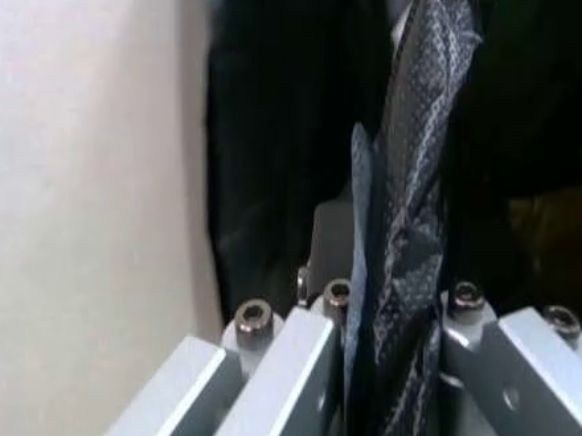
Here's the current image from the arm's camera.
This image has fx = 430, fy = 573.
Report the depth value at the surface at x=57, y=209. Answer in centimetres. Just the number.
34.3
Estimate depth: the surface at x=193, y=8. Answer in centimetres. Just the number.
35.1
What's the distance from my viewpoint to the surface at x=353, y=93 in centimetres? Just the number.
34.7
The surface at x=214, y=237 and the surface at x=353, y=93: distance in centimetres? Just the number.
14.0
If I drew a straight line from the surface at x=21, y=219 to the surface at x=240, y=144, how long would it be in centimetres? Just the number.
16.6
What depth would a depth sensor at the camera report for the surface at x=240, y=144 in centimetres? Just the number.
30.8
